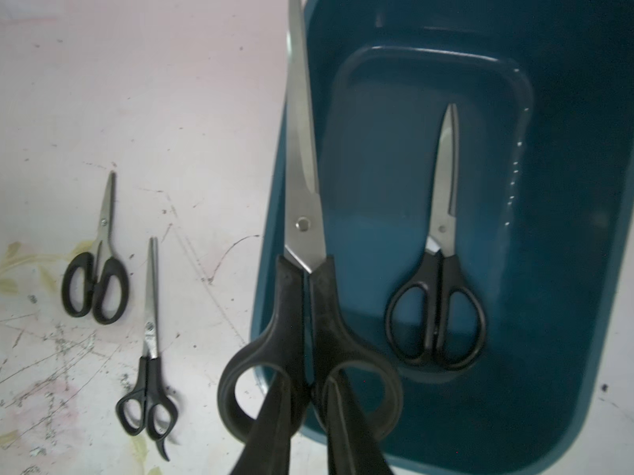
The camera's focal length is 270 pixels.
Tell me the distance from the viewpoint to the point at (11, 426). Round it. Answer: 23 centimetres
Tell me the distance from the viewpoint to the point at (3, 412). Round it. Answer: 23 centimetres
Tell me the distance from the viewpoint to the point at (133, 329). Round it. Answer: 22 centimetres
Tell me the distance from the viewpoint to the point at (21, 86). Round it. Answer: 22 centimetres
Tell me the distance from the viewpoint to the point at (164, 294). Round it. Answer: 22 centimetres
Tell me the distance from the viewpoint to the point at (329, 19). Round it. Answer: 15 centimetres
